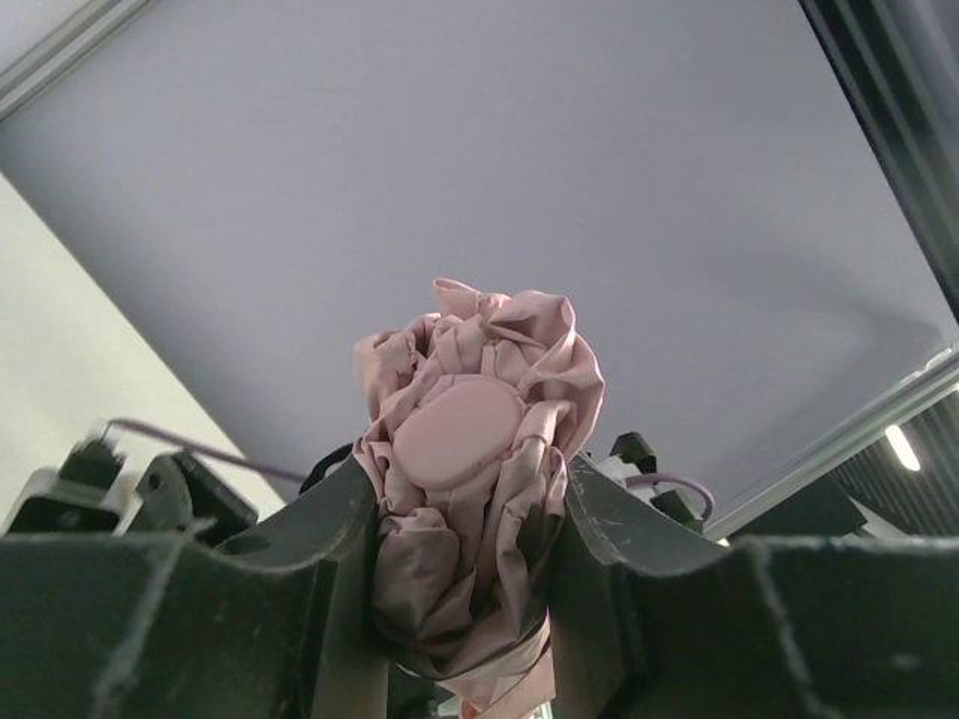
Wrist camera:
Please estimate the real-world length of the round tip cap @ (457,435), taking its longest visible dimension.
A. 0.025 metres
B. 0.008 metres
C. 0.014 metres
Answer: A.
